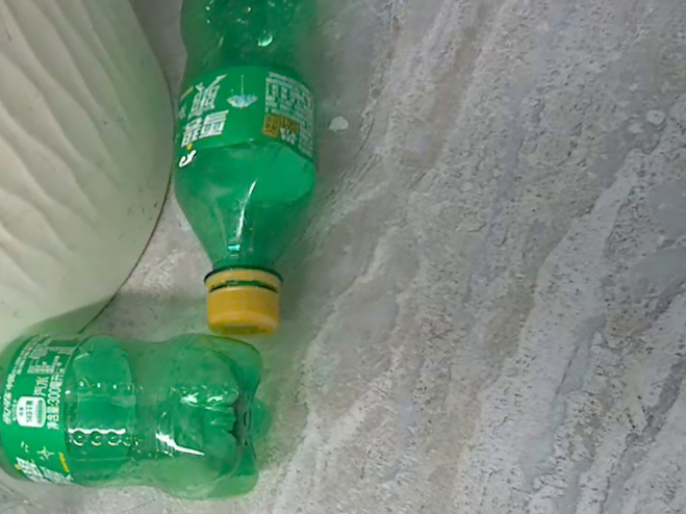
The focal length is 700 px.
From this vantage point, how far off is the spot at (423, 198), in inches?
12.9 in.
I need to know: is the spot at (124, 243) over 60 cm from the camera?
No.
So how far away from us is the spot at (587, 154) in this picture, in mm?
321 mm.
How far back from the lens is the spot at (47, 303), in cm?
29.6 cm.
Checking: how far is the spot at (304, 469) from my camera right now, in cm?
28.9 cm.
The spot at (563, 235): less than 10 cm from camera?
No.
